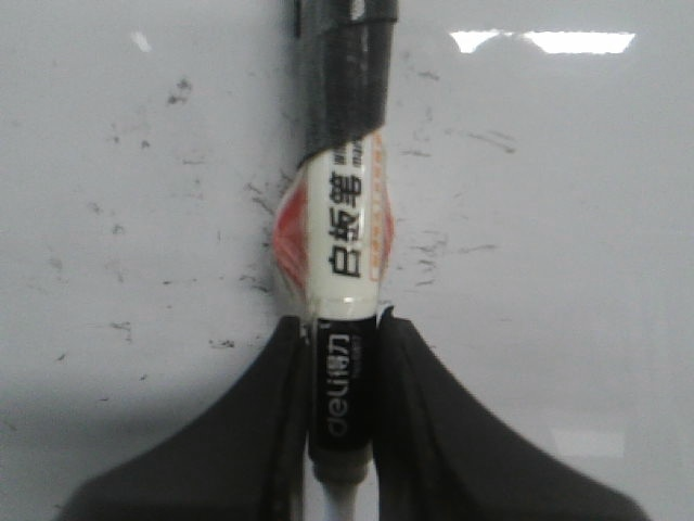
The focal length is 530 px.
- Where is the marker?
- The marker is between the two black gripper fingers.
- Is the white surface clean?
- No, it has dark marks and smudges on it.
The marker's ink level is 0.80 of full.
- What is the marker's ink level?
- The marker's ink level is 0.80 of full.
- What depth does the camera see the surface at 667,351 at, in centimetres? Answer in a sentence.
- By my estimate, the surface at 667,351 is 14.3 cm from the camera.
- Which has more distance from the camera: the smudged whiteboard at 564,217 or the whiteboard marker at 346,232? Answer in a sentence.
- Of the two, the whiteboard marker at 346,232 and the smudged whiteboard at 564,217, the farther is the smudged whiteboard.
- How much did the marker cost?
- Can't tell from the photo.
